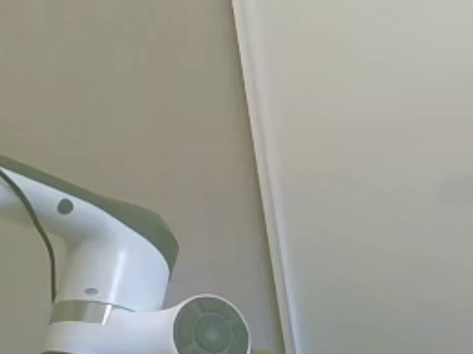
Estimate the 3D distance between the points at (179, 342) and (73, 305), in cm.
10.3
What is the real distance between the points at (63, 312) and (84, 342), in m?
0.038
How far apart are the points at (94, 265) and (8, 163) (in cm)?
11.6
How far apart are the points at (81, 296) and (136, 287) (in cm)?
4.7
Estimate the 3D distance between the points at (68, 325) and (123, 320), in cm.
4.7
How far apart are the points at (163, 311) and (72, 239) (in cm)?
11.9
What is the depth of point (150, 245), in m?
0.656
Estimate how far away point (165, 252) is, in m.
0.670
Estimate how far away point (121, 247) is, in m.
0.641
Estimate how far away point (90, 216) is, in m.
0.626
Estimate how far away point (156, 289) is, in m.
0.654
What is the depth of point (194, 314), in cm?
60.6
